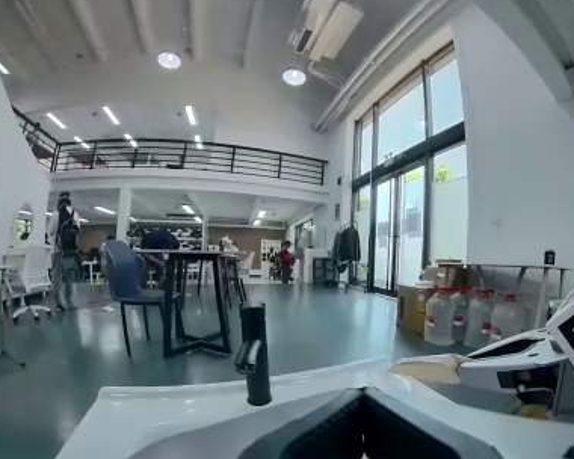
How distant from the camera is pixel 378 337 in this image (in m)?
1.84

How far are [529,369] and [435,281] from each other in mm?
2447

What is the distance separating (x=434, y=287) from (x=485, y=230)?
0.95m

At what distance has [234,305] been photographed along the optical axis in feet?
10.37

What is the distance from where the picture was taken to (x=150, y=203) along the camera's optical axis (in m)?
7.12

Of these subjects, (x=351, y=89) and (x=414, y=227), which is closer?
(x=414, y=227)

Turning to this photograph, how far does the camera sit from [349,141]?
559.6 centimetres

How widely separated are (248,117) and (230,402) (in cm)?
714.6

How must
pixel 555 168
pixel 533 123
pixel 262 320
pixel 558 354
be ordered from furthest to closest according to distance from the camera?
pixel 533 123 > pixel 555 168 > pixel 262 320 > pixel 558 354

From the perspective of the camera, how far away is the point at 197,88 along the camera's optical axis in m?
6.41

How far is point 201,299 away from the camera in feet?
11.96

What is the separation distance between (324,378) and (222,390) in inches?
7.84

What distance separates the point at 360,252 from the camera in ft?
15.32

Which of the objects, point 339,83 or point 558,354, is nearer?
point 558,354

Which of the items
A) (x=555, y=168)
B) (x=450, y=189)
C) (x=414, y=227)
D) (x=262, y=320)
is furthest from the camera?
(x=414, y=227)

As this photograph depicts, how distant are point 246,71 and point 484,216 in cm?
706.8

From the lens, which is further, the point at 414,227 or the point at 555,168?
the point at 414,227

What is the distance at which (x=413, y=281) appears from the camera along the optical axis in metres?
3.28

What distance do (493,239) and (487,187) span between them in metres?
0.59

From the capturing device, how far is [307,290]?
479.4cm

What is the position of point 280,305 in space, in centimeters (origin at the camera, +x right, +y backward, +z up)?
(-13.4, -335.1, -113.2)

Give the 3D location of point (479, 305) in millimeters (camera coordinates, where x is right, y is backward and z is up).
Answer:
(1548, -1347, -586)

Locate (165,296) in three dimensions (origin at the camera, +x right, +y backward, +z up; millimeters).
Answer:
(-852, -1523, -424)
